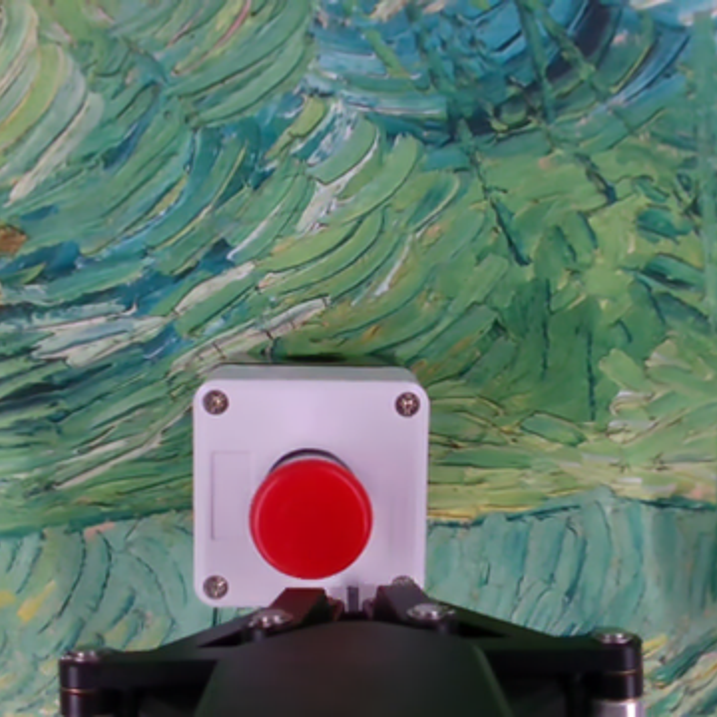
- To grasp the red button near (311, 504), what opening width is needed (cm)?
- Roughly 3.4 centimetres.
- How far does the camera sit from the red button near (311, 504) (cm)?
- Roughly 25.4 centimetres.
